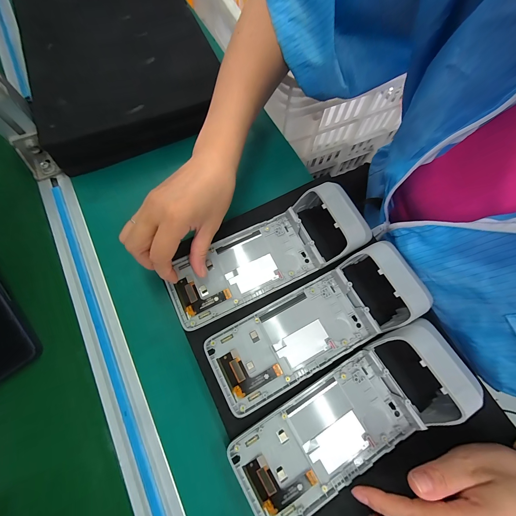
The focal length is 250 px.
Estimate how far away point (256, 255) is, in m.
0.263
